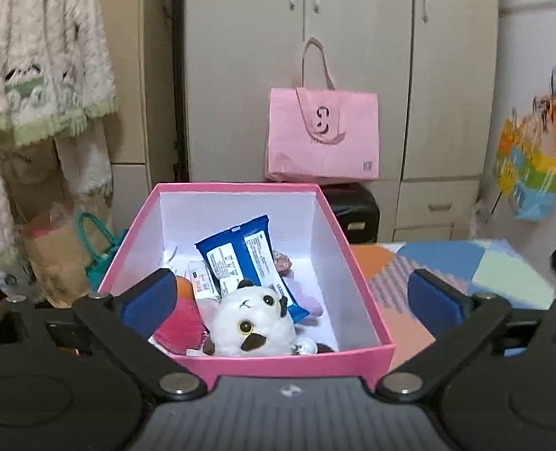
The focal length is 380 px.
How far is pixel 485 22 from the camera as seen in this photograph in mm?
1017

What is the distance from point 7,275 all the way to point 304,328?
113.6 centimetres

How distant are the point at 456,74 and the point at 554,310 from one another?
1.255 m

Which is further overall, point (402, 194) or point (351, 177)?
point (402, 194)

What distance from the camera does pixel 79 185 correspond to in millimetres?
1149

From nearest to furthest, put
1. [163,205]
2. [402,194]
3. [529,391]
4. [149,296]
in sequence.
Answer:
[529,391]
[149,296]
[163,205]
[402,194]

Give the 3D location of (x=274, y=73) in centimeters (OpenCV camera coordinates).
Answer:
(-1.0, -44.5, 105.4)

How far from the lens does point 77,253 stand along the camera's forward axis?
1021 millimetres

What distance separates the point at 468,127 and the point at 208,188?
1083 mm

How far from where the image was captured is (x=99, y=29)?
0.931 m

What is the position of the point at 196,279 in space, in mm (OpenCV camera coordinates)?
(-84, 57, 384)

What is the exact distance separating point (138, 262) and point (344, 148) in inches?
30.89

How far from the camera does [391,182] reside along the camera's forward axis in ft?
4.101

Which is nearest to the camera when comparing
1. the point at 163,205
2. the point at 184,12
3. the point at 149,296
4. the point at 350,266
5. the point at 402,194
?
the point at 149,296

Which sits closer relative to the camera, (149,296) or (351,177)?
(149,296)

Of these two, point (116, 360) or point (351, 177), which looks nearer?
point (116, 360)

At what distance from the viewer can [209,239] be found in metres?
0.411

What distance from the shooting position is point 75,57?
910mm

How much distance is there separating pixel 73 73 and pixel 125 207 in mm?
545

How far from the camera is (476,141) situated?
1212 mm

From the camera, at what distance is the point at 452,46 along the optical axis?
3.450 feet

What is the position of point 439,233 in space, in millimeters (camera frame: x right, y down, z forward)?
(616, 40, 1369)

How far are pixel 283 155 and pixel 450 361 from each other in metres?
0.990
